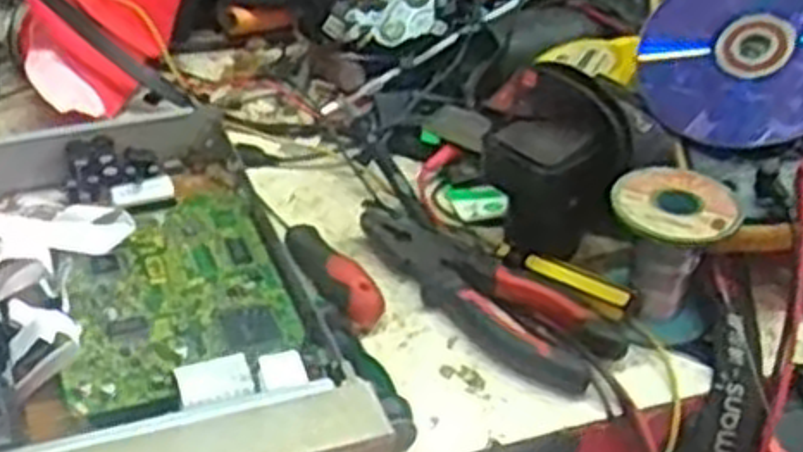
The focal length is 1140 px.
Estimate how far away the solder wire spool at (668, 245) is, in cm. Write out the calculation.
Edge pixels: (673, 166), (673, 346)
Physical size across the view ≈ 8.8 cm
Size in the image = 346 - 166 = 180 px
Distance = focal length · physical size / size in the image = 1140 · 8.8 / 180 = 55.7 cm
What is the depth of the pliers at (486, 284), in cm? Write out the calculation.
Edge pixels: (372, 246), (587, 362)
Physical size across the view ≈ 12.5 cm
Size in the image = √((587 - 372)² + (362 - 246)²) = 244 px
Distance = focal length · physical size / size in the image = 1140 · 12.5 / 244 = 58.4 cm
